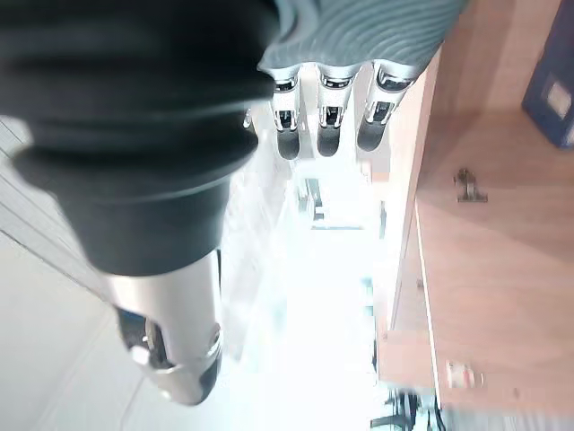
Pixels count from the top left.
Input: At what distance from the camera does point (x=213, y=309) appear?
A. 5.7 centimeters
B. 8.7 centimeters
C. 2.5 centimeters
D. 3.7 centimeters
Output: B
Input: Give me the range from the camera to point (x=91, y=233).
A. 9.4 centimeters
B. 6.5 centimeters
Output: B
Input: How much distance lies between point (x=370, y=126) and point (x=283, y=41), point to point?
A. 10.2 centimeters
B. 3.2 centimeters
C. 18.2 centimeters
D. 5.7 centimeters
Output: A
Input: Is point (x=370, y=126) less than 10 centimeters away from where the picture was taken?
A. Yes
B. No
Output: B
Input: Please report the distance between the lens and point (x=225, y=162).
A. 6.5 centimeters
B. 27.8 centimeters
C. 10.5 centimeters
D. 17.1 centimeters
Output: A
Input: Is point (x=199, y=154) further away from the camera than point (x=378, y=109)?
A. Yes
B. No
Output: B
